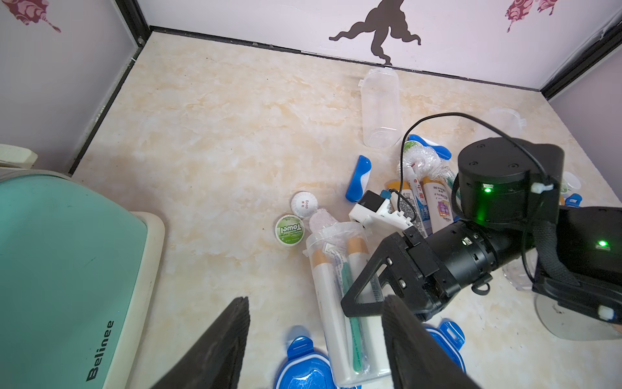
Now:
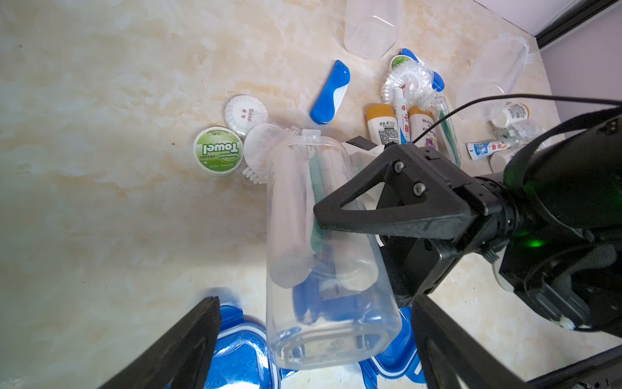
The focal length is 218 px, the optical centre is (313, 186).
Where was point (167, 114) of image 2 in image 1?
[259, 211]
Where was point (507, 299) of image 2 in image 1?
[563, 347]
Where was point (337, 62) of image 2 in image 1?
[360, 157]
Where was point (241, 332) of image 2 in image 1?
[312, 359]
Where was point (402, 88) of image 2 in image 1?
[412, 166]
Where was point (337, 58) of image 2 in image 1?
[360, 153]
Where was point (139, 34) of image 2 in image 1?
[242, 167]
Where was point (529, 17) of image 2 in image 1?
[528, 78]
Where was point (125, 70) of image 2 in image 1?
[237, 189]
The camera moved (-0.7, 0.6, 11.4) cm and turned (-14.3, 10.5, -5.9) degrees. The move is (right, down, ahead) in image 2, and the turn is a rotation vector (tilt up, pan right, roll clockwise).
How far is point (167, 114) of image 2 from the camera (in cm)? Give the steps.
In image 1: (259, 211)
Lens distortion: small
With the camera's turn undone = (259, 211) rotated by (14.3, -10.5, 5.9) degrees = (214, 148)
Shift in x = 214 - 167 = 47 px
Pixels from centre = 214 - 313 = -99 px
Depth = (focal length * move right - pixels from centre * move ahead) / shift = (218 * (-0.7) - (-99) * 11.4) / 47 = (-152.6 - (-1128.6)) / 47 = 976 / 47 = 20.8 cm
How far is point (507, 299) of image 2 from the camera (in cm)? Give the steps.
In image 1: (563, 347)
Lens distortion: small, but non-square pixels can throw off triangulation
Depth by eye ~ 33.3 cm
